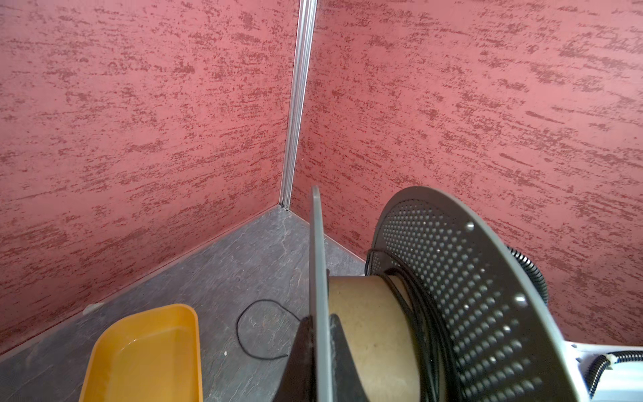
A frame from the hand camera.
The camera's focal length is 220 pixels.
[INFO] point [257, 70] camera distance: 61 centimetres
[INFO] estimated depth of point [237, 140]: 65 centimetres
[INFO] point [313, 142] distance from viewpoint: 80 centimetres
